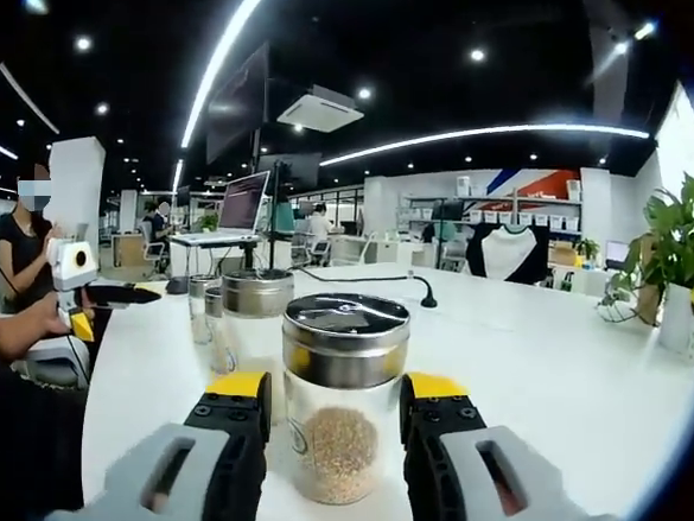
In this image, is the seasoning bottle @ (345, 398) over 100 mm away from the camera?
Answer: no
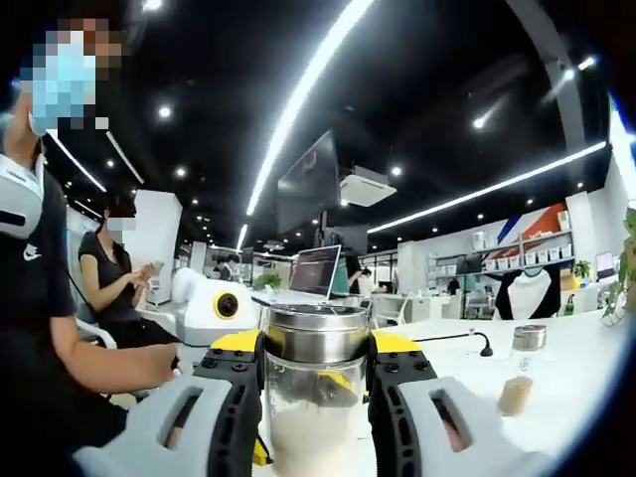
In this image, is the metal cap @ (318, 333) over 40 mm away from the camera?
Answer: yes
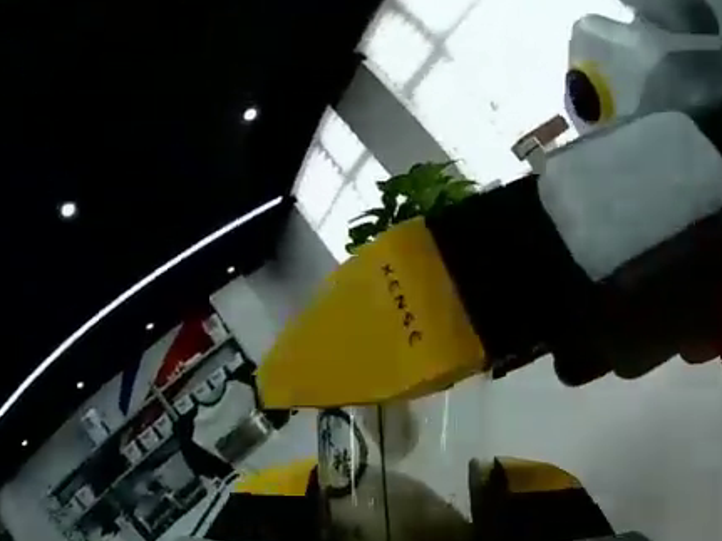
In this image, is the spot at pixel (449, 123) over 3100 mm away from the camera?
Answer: no
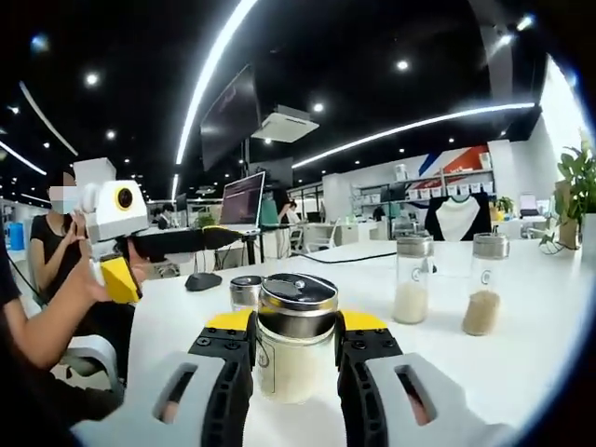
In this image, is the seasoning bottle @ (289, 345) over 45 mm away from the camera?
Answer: yes
